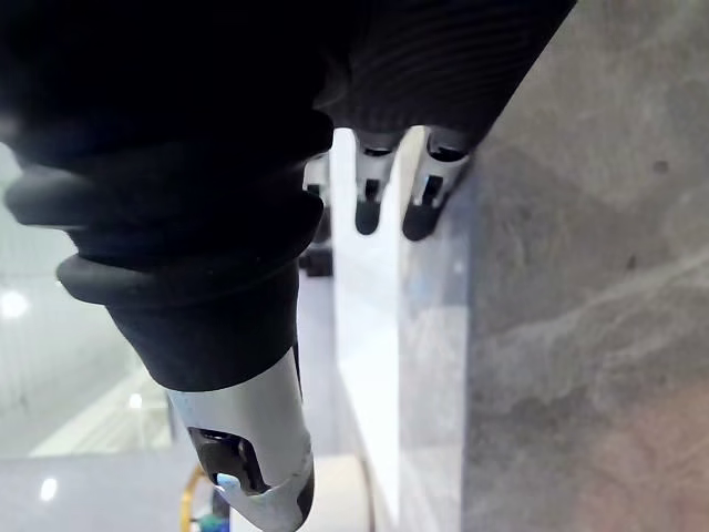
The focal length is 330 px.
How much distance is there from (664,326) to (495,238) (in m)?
0.078

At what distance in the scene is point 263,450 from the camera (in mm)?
70

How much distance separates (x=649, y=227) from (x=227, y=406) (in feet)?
0.492

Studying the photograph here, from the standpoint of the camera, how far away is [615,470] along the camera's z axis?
129 millimetres

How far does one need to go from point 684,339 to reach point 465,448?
0.310ft

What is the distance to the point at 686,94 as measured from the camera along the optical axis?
0.114 metres

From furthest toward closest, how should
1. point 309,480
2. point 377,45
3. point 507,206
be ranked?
point 507,206 → point 309,480 → point 377,45

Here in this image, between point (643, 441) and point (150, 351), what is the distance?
172 mm

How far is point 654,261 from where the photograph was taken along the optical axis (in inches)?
4.79

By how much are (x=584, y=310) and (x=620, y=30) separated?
0.097m

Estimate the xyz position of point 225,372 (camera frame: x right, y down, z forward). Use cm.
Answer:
(-2.2, 1.7, 6.2)

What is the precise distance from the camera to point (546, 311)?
12.0 centimetres

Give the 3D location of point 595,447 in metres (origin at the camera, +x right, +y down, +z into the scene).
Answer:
(0.096, 0.064, 0.127)

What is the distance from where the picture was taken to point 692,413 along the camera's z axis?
0.125m

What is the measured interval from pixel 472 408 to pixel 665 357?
0.253 feet

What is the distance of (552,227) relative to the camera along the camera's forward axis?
115mm

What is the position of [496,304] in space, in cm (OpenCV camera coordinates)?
(5.4, 0.9, 11.7)

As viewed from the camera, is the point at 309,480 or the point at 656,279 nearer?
the point at 309,480

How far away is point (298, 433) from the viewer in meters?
0.078

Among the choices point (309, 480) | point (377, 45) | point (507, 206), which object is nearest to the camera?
point (377, 45)

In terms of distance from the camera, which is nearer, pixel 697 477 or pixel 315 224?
pixel 315 224

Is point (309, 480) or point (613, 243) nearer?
point (309, 480)

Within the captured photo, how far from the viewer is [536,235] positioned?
0.377 ft
